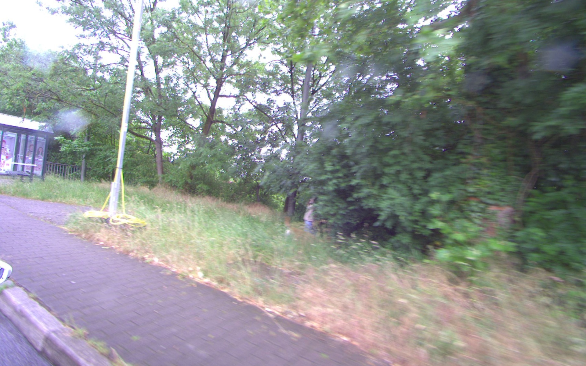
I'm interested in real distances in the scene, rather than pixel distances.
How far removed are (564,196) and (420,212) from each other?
152 cm

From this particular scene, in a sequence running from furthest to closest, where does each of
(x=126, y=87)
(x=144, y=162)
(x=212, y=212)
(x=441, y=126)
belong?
(x=144, y=162) > (x=212, y=212) > (x=126, y=87) > (x=441, y=126)

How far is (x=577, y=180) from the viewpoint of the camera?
342cm

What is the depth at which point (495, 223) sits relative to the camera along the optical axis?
12.5 feet

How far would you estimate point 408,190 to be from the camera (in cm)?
423

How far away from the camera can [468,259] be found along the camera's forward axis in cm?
352

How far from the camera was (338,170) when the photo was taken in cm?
504

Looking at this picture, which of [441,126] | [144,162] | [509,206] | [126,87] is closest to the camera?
[509,206]

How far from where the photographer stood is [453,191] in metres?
3.89

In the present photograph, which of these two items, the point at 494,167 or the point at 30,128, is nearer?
the point at 494,167

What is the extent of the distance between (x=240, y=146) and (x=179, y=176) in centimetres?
339

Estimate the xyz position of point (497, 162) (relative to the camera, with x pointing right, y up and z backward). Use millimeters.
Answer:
(2601, 360, -3855)

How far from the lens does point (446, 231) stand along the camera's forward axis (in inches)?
144

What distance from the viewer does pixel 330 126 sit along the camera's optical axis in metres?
4.61

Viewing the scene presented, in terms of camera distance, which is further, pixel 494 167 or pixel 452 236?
pixel 494 167

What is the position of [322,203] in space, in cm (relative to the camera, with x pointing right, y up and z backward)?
(59, -24, -627)

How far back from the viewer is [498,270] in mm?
3463

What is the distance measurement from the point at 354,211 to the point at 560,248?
295 cm

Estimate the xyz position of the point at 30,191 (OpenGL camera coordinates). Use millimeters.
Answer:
(-8977, -15, -10261)

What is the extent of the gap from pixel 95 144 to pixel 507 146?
20242 mm

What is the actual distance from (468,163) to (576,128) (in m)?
1.40

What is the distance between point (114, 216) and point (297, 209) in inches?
412

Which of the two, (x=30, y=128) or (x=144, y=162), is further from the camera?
(x=144, y=162)
